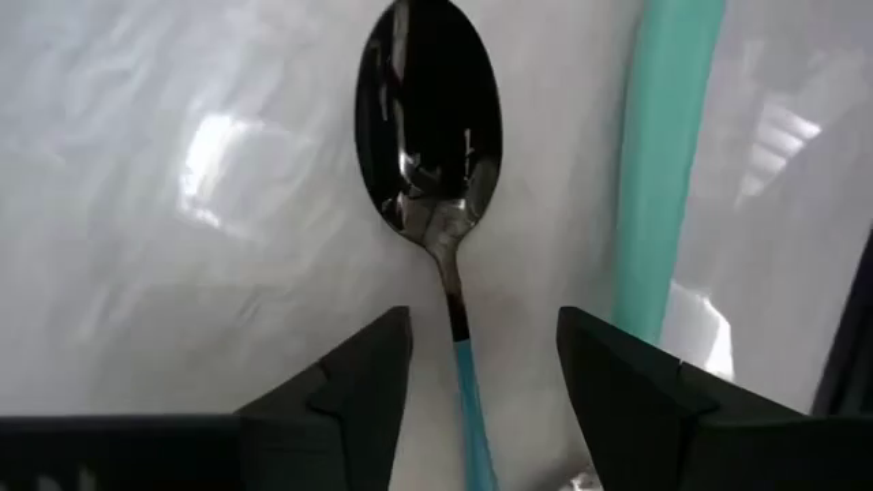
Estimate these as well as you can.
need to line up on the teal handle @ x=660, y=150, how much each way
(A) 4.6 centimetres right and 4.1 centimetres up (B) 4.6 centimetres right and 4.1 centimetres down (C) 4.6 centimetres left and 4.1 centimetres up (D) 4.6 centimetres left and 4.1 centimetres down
(A)
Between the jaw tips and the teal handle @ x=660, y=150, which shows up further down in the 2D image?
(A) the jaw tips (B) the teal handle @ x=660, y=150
(A)
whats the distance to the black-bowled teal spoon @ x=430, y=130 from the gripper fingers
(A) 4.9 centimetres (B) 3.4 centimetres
(A)
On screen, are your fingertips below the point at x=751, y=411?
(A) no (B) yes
(A)
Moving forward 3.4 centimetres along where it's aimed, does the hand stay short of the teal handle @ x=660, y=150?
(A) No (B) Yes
(A)
